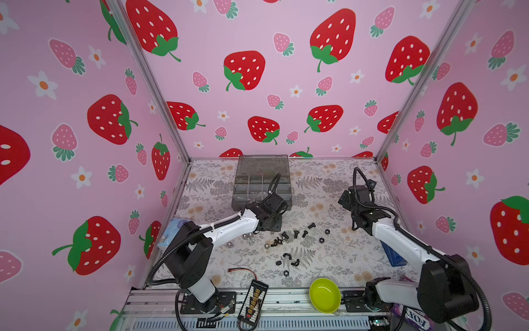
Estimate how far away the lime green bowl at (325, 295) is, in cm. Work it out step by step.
Actual size ~ 11.7 cm
Endpoints: (309, 295), (341, 295)
Size in pixels = 341 - 309 = 32 px
Focal length ~ 200 px
Distance = focal length * actual size / size in pixels = 200 * 11.7 / 32 = 73.1 cm
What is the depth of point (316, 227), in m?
0.951
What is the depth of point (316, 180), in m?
1.134
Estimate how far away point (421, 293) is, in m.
0.452
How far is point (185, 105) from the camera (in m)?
0.998
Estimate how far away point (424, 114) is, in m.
0.904
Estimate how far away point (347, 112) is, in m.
1.046
